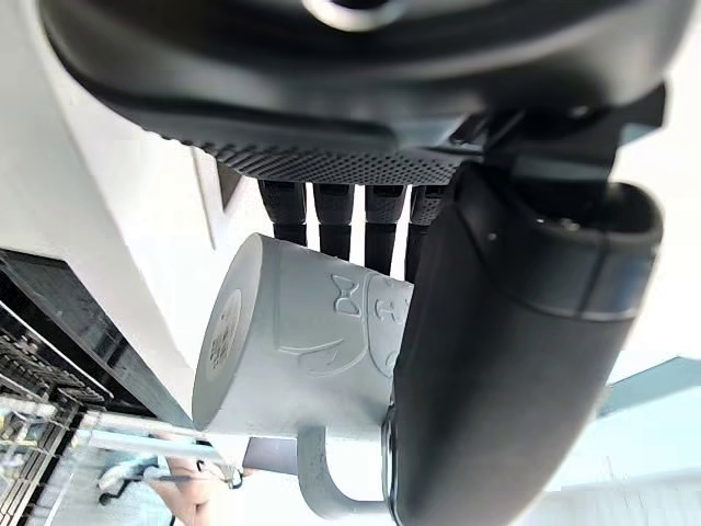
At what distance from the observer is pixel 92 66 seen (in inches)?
1.80

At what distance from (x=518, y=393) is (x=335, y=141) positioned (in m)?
0.05

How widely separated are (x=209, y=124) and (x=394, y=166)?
4.0 cm

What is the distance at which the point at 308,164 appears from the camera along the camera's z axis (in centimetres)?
7.8

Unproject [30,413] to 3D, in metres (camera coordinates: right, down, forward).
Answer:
(-0.633, 0.257, 0.601)

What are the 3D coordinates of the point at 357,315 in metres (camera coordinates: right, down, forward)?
(-0.003, 0.013, 0.112)

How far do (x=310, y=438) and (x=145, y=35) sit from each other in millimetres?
101

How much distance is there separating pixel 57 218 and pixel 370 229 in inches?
5.93

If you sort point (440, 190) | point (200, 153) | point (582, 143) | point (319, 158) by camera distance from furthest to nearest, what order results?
point (200, 153) → point (440, 190) → point (319, 158) → point (582, 143)

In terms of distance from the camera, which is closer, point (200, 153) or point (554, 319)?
point (554, 319)

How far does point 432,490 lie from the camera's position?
66mm

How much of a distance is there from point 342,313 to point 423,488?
0.184 ft

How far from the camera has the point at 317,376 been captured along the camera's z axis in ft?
0.33

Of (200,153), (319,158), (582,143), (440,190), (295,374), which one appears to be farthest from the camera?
(200,153)

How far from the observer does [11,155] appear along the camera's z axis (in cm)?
12.9

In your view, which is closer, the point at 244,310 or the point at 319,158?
the point at 319,158

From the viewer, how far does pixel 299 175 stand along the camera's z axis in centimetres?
8.5

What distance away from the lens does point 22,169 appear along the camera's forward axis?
0.13 meters

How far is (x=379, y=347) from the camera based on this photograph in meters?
0.11

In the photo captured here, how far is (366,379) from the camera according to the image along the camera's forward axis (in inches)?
4.12

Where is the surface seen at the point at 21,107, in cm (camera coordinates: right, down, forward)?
(-12.2, -6.0, 11.2)

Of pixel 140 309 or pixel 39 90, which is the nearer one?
pixel 39 90
